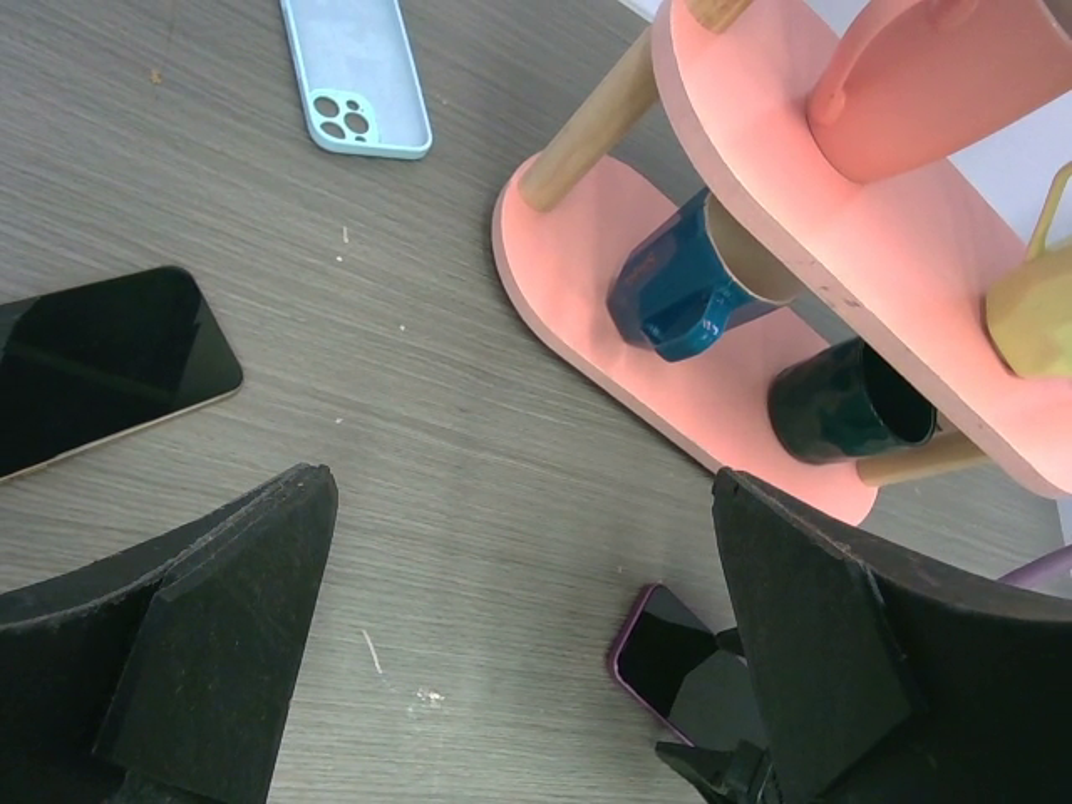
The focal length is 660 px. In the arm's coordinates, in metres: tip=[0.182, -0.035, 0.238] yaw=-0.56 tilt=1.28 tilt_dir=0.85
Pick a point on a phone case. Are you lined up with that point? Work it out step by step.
Phone case: pixel (359, 84)
Where the gripper would land if lowered straight down: (307, 580)
Gap right in the image ≈ -0.009 m (measured in the arm's xy plane; from this camera angle, the point appears right of the landing spot)
Gap up in the image ≈ 0.317 m
Image right, in the arm's axes = (cos(yaw), sin(yaw)) = (cos(-0.56), sin(-0.56)) = (0.847, -0.531)
Image up, in the arm's axes = (-sin(yaw), cos(yaw)) = (0.531, 0.847)
Move = gap right × image right + gap up × image up = -0.009 × (0.847, -0.531) + 0.317 × (0.531, 0.847) = (0.161, 0.273) m
New position = tip + move = (0.182, -0.035) + (0.161, 0.273) = (0.343, 0.238) m
Length of the move = √(0.161² + 0.273²) = 0.317 m
Lined up (within 0.02 m)? 0.317 ≥ 0.02, so no
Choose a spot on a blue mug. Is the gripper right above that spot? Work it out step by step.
Blue mug: pixel (700, 277)
Where the gripper would land if lowered straight down: (307, 580)
Gap right in the image ≈ 0.167 m
Gap up in the image ≈ 0.161 m
Image right, in the arm's axes = (cos(yaw), sin(yaw)) = (cos(-0.56), sin(-0.56)) = (0.847, -0.531)
Image up, in the arm's axes = (-sin(yaw), cos(yaw)) = (0.531, 0.847)
Move = gap right × image right + gap up × image up = 0.167 × (0.847, -0.531) + 0.161 × (0.531, 0.847) = (0.227, 0.048) m
New position = tip + move = (0.182, -0.035) + (0.227, 0.048) = (0.409, 0.013) m
Length of the move = √(0.227² + 0.048²) = 0.232 m
Lined up (within 0.02 m)? 0.232 ≥ 0.02, so no
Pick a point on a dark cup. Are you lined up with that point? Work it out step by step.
Dark cup: pixel (840, 406)
Where the gripper would land if lowered straight down: (307, 580)
Gap right in the image ≈ 0.322 m
Gap up in the image ≈ 0.125 m
Image right, in the arm's axes = (cos(yaw), sin(yaw)) = (cos(-0.56), sin(-0.56)) = (0.847, -0.531)
Image up, in the arm's axes = (-sin(yaw), cos(yaw)) = (0.531, 0.847)
Move = gap right × image right + gap up × image up = 0.322 × (0.847, -0.531) + 0.125 × (0.531, 0.847) = (0.339, -0.065) m
New position = tip + move = (0.182, -0.035) + (0.339, -0.065) = (0.521, -0.100) m
Length of the move = √(0.339² + (-0.065)²) = 0.345 m
Lined up (within 0.02 m)? 0.345 ≥ 0.02, so no
